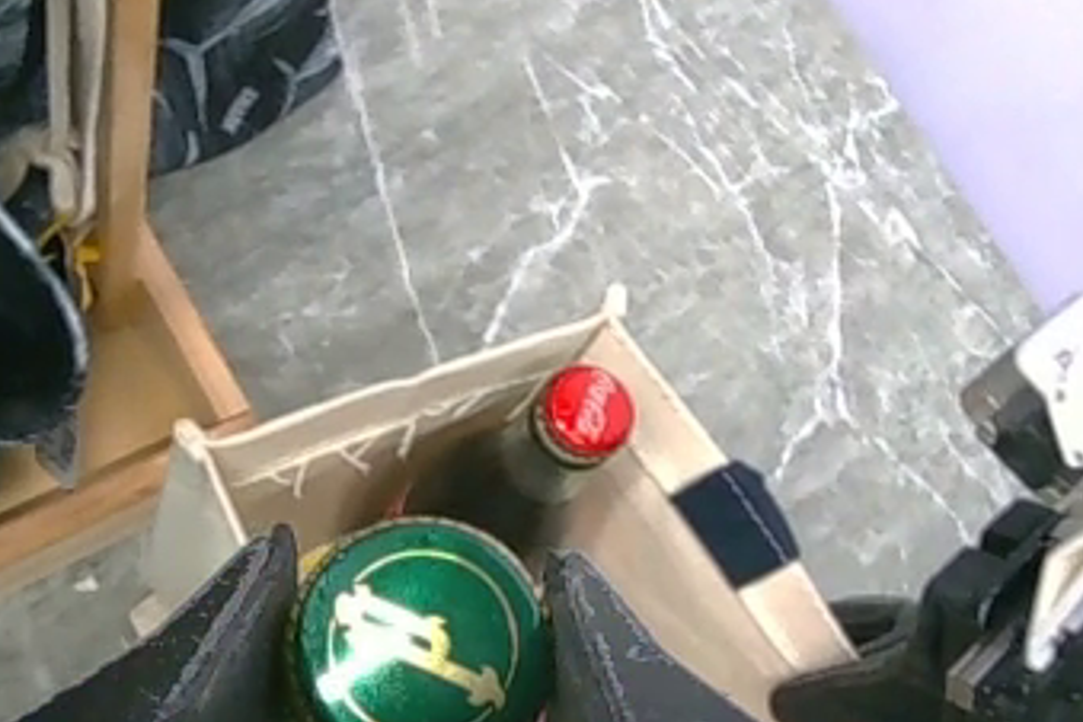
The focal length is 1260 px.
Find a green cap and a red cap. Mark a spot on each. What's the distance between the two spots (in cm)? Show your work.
Green cap: pixel (423, 682), depth ≈ 10.0 cm
Red cap: pixel (586, 410), depth ≈ 35.3 cm
Gap across the image ≈ 4.3 cm
Depth gap = 35.3 - 10.0 = 25.3 cm
Straight-line distance = sqrt(gap across the image^2 + depth gap^2) = sqrt(4.3^2 + 25.3^2) = 25.7 cm
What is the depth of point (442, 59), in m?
0.74
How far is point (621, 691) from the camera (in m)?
0.10
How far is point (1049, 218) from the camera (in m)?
0.81
